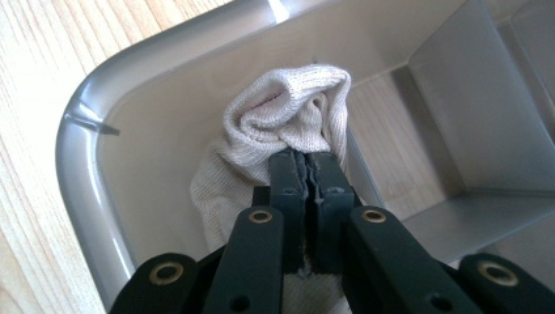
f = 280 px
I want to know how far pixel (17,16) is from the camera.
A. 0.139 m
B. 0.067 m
A
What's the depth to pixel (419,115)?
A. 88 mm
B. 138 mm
B
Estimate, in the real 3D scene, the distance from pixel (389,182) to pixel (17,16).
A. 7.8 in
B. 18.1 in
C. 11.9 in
A
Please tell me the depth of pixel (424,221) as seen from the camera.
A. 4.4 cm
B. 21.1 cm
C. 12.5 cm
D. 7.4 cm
C
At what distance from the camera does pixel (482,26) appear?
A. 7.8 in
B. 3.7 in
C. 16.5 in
B
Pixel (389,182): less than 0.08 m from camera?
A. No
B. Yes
A
